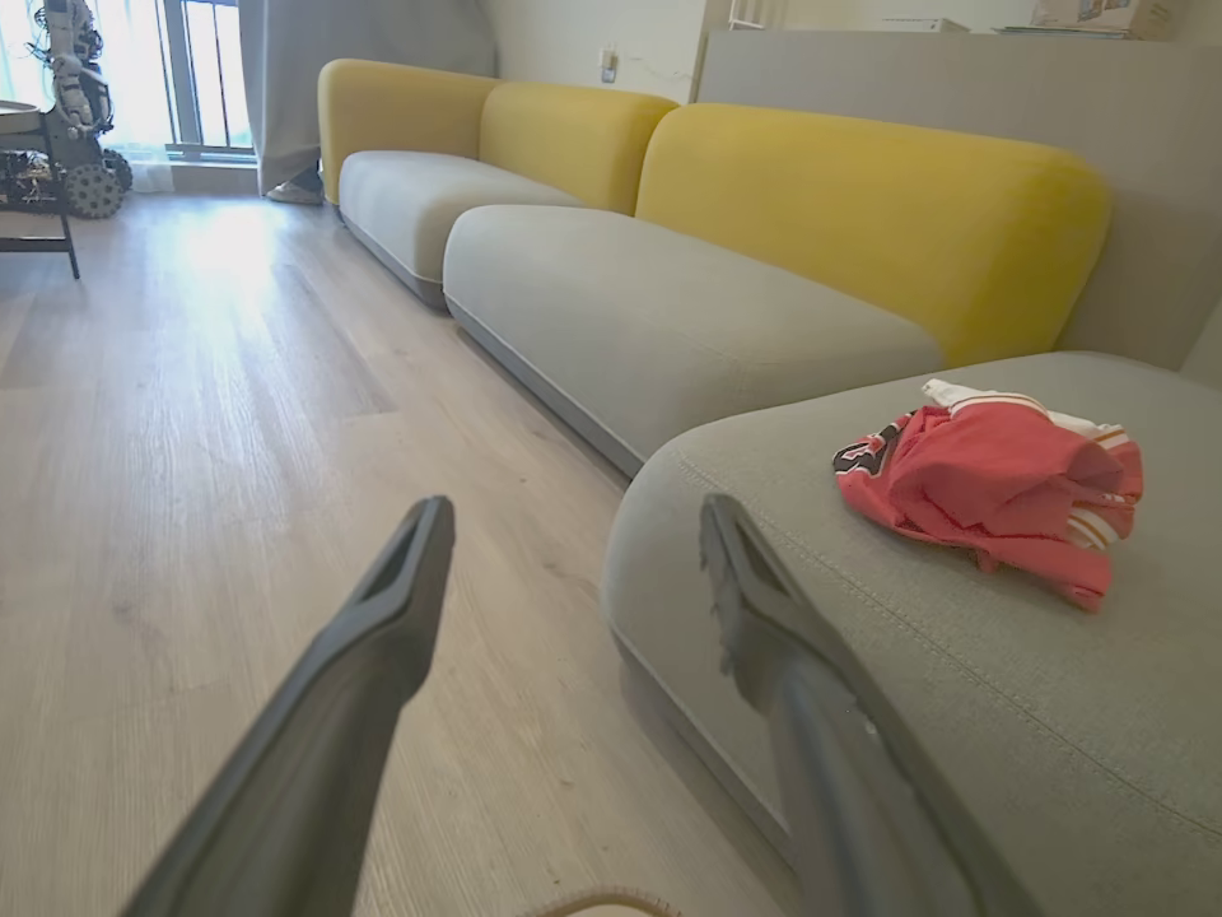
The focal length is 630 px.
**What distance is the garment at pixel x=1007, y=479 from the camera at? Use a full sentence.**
The range from the camera to the garment at pixel x=1007, y=479 is 0.406 m.

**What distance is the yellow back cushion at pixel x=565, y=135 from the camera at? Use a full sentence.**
The range from the camera to the yellow back cushion at pixel x=565, y=135 is 2.048 m.

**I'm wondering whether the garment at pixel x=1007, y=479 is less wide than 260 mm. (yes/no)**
Yes

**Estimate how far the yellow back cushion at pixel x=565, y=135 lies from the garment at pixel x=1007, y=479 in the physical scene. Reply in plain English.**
Straight-line distance, the garment at pixel x=1007, y=479 to the yellow back cushion at pixel x=565, y=135: 1.972 m.

